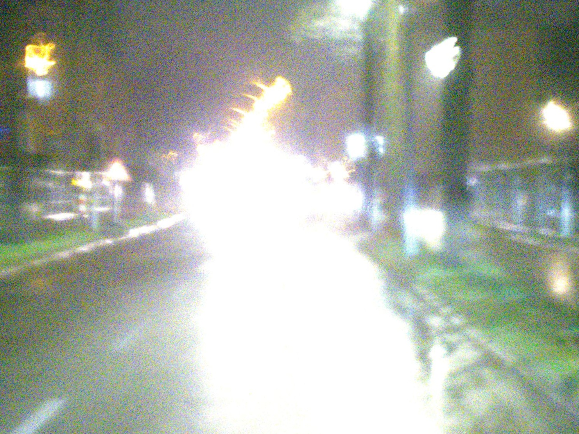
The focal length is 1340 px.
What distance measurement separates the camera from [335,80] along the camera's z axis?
50733 mm

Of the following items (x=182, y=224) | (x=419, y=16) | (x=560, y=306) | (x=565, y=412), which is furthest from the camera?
(x=182, y=224)

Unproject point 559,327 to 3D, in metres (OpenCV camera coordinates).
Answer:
(2.76, 1.13, 13.66)

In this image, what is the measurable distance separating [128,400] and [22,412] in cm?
85

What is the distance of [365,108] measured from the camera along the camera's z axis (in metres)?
50.9

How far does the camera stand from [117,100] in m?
44.2

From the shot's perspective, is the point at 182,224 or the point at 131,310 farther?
the point at 182,224

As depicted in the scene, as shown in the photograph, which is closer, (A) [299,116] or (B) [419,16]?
(B) [419,16]

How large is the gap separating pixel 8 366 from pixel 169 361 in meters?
1.38

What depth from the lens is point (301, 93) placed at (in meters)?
50.8

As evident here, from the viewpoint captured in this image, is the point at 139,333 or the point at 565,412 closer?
the point at 565,412

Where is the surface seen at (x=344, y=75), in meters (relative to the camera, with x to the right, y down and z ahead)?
(2.07, -5.31, 50.71)

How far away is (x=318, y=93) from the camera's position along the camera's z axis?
50.8m

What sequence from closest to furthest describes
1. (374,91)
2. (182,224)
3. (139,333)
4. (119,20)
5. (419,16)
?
(139,333)
(419,16)
(119,20)
(182,224)
(374,91)

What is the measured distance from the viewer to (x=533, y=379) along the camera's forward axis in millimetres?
10795

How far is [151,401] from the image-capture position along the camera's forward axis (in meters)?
9.52

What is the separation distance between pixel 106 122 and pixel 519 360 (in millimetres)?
33797

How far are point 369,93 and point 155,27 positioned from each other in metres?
17.8

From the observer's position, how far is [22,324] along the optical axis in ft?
48.7

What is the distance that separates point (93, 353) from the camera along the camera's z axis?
484 inches

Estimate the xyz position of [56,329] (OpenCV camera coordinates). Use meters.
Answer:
(-2.53, 1.22, 14.55)

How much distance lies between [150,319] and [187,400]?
6187 mm

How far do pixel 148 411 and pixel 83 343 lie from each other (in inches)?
179
